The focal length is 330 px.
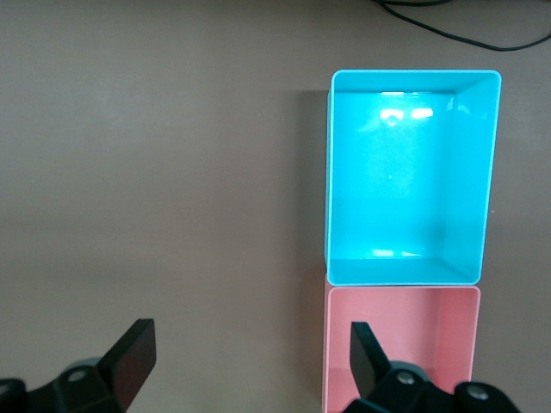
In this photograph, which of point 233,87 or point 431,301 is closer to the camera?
point 233,87

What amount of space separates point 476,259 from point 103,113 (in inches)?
25.90

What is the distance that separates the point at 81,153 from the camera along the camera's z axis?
1.913ft

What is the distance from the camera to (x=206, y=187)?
1.948 ft

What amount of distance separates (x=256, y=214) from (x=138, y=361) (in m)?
0.473

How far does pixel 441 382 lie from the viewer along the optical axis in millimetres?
631

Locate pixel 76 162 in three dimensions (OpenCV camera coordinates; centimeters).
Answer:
(-35.7, -8.1, 58.5)

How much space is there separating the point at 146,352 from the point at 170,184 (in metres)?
0.482

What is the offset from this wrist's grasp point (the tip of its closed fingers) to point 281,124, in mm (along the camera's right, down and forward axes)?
(18, -204, 412)

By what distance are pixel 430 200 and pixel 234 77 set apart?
40.8cm

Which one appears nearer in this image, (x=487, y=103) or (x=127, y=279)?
(x=487, y=103)

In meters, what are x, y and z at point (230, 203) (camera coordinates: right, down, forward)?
(-0.085, -0.008, 0.599)

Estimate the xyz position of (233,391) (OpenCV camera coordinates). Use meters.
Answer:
(-0.088, 0.369, 0.662)

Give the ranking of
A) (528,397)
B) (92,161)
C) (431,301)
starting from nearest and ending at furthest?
(92,161) < (431,301) < (528,397)

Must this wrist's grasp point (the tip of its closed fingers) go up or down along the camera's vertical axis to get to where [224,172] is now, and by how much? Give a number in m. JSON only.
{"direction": "up", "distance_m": 0.122}

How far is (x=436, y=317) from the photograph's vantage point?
0.631 m

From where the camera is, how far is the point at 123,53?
1.821 feet

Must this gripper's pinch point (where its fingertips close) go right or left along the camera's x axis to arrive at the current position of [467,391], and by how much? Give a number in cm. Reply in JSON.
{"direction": "right", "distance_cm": 6.6}

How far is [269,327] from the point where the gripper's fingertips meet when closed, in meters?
0.505

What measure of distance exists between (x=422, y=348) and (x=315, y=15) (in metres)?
0.638

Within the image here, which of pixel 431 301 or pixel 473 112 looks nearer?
pixel 473 112

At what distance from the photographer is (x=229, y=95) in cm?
56.7

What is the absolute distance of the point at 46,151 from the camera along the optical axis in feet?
1.910

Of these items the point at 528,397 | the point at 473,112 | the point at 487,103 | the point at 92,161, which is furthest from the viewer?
the point at 528,397

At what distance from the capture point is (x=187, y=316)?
63.5 cm

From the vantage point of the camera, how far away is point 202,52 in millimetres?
555

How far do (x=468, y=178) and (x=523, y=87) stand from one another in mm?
199
